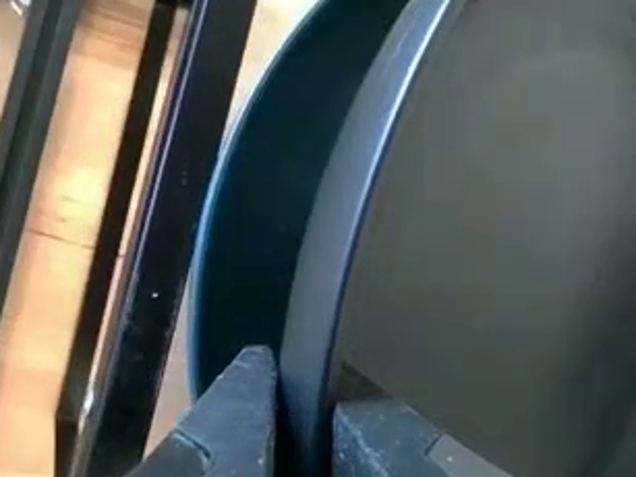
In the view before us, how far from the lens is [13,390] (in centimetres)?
28.4

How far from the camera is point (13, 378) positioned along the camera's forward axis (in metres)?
0.284

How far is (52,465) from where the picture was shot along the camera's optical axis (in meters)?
0.290

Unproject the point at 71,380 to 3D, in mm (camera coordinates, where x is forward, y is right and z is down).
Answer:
(294, -113, 65)

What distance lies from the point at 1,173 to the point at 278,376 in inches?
9.21

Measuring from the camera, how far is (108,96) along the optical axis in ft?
1.004

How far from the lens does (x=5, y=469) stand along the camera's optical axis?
28.1 cm

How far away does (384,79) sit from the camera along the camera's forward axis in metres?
0.091

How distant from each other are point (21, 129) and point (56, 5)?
0.058 meters

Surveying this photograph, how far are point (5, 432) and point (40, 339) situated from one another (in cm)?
4.4

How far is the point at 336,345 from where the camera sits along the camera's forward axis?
0.277 feet

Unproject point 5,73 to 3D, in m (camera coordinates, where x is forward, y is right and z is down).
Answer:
(0.285, -0.139, -0.073)

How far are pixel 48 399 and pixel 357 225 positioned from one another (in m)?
0.253

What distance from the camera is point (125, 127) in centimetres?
30.9

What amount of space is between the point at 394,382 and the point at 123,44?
23.9 centimetres

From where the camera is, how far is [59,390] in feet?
0.958

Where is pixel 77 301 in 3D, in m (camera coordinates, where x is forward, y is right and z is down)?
(0.297, -0.111, 0.029)
